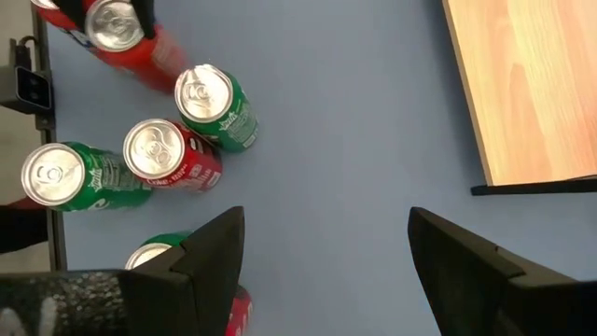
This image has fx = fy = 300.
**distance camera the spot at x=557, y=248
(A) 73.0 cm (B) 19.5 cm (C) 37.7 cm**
C

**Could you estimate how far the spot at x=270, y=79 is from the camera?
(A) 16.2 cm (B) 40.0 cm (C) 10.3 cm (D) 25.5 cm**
B

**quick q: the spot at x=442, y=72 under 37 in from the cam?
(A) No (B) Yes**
B

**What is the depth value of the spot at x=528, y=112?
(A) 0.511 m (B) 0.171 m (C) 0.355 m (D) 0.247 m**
C

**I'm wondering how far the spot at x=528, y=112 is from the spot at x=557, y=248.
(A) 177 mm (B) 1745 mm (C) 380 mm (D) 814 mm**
A

